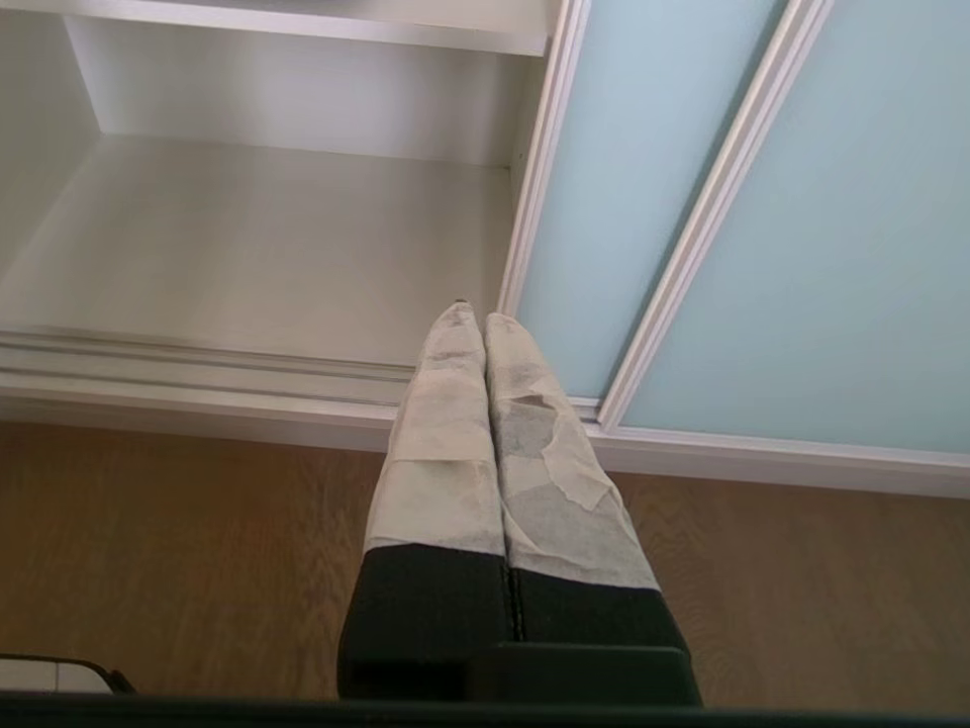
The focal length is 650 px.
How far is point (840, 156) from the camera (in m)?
0.513
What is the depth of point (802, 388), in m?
0.742
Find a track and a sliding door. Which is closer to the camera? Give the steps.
Track: pixel (172, 368), depth ~ 85.2 cm
Sliding door: pixel (626, 203), depth ~ 60.0 cm
Comparison: 60.0 < 85.2
Answer: sliding door
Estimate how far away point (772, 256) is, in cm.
59.7
